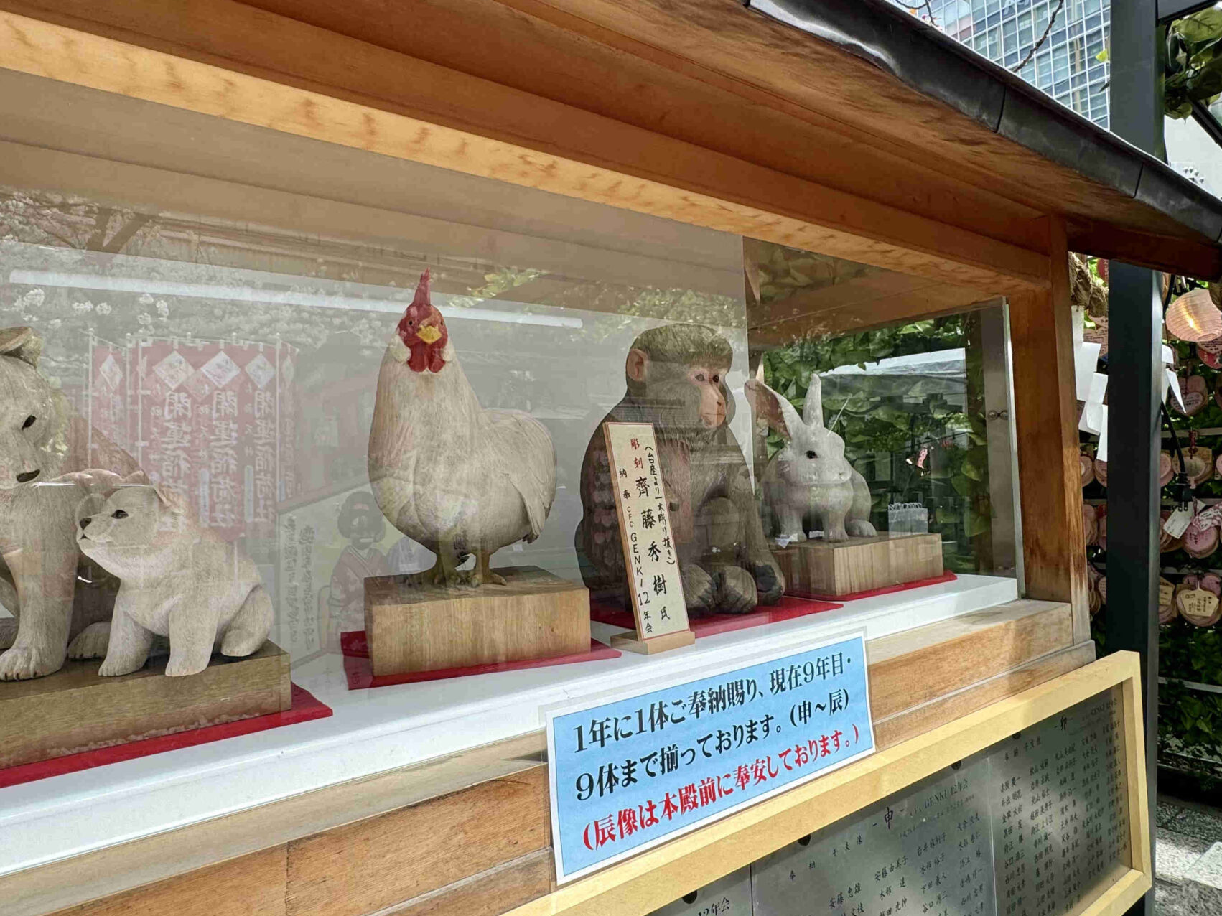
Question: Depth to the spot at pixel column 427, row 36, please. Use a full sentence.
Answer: The camera sees the spot at pixel column 427, row 36 at a depth of 105.3 centimeters.

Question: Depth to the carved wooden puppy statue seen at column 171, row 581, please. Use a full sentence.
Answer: The camera sees the carved wooden puppy statue seen at column 171, row 581 at a depth of 98.4 centimeters.

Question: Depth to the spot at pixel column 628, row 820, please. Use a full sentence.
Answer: The camera sees the spot at pixel column 628, row 820 at a depth of 113.6 centimeters.

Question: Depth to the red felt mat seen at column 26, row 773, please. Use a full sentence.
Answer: The camera sees the red felt mat seen at column 26, row 773 at a depth of 86.4 centimeters.

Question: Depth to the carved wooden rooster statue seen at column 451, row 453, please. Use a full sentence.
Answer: The camera sees the carved wooden rooster statue seen at column 451, row 453 at a depth of 121.5 centimeters.

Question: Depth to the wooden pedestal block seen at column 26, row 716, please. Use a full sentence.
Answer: The camera sees the wooden pedestal block seen at column 26, row 716 at a depth of 88.3 centimeters.

